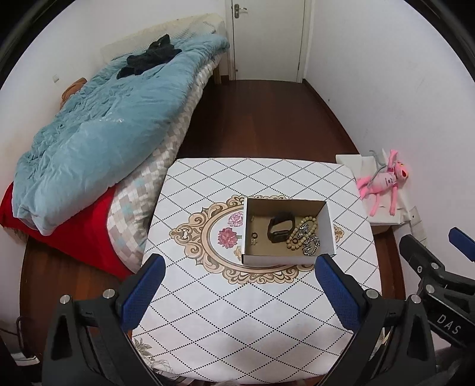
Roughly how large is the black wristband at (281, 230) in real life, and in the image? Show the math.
True span ≈ 6.7 cm
Opposite edges: (281, 212), (281, 242)
Span in the image = 242 − 212 = 30 px
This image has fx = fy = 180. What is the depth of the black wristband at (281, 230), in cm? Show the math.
Distance = focal length × true span / span in the image = 180 × 6.7 / 30 = 40.2 cm
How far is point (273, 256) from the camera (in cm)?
30.4
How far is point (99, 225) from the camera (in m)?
0.362
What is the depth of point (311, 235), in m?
0.392
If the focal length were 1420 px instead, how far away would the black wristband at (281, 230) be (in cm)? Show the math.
Distance = focal length × true span / span in the image = 1420 × 6.7 / 30 = 317.1 cm
